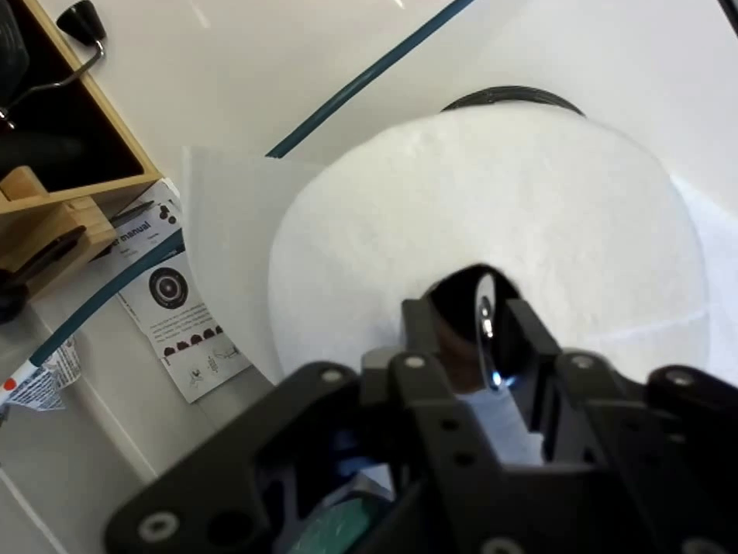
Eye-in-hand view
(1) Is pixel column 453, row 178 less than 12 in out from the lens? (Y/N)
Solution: Y.
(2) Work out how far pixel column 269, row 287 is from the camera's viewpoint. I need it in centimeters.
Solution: 20.8 cm.
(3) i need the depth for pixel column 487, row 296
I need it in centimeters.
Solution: 17.9 cm.
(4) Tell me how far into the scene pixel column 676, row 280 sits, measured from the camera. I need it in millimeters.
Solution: 173 mm.
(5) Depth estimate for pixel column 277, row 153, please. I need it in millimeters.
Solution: 395 mm.
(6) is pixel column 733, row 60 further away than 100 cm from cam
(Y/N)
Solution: N.
